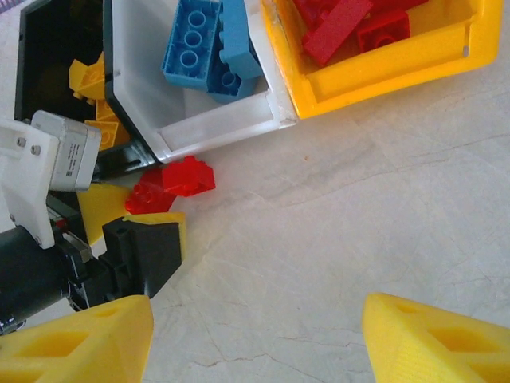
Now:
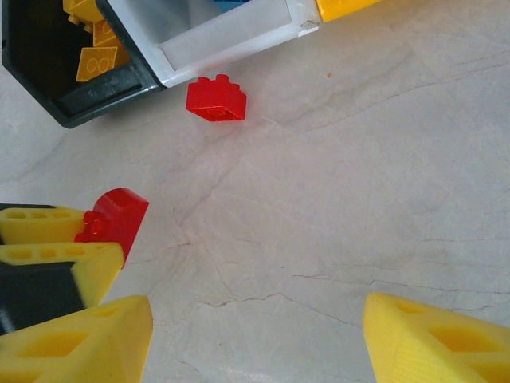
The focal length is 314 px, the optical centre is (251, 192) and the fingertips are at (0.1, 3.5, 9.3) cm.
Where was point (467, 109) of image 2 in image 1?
[419, 195]
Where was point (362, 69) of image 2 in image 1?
[333, 155]
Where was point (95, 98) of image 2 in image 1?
[97, 169]
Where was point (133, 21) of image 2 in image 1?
[136, 112]
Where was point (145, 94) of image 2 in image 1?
[143, 168]
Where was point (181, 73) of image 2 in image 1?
[177, 152]
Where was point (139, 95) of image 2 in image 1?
[137, 169]
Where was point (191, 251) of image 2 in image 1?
[183, 312]
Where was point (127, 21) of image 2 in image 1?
[131, 112]
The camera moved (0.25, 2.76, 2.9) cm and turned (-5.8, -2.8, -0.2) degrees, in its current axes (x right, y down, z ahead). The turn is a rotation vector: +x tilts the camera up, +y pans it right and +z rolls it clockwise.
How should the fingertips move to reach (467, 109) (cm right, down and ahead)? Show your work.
Same point in image 1: (419, 195)
Lens distortion: small
Without the rotation = (419, 195) rotated by (5.8, 2.8, 0.2) degrees = (440, 163)
Shift in y = 163 - 109 = 54 px
Pixels from centre = 163 - 192 = -29 px
Depth = (focal length × move down - pixels from centre × move ahead) / shift = (314 × 2.76 - (-29) × 2.9) / 54 = (866.64 - (-84.1)) / 54 = 950.74 / 54 = 17.6 cm
Right of the camera ≈ 12.3 cm
Down from the camera ≈ -4.7 cm
From the fingertips = (right, down, depth) - fingertips = (12.3, -4.7, 17.6) - (0.1, 3.5, 9.3) = (12.2, -8.2, 8.3) cm
If I closed now, would that point be between the fingertips? no
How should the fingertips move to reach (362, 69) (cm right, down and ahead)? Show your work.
Same point in image 1: (333, 155)
Lens distortion: small
Without the rotation = (333, 155) rotated by (5.8, 2.8, 0.2) degrees = (351, 122)
Shift in y = 122 - 69 = 53 px
Pixels from centre = 122 - 192 = -70 px
Depth = (focal length × move down - pixels from centre × move ahead) / shift = (314 × 2.76 - (-70) × 2.9) / 53 = (866.64 - (-203)) / 53 = 1069.64 / 53 = 20.2 cm
Right of the camera = (x - centre x) × depth / focal length = (362 - 251) × 20.2 / 314 = 7.1 cm
Down from the camera = (y - centre y) × depth / focal length = (69 - 192) × 20.2 / 314 = -7.9 cm
From the fingertips = (right, down, depth) - fingertips = (7.1, -7.9, 20.2) - (0.1, 3.5, 9.3) = (7.0, -11.4, 10.9) cm
If I closed now, would that point be between the fingertips? no
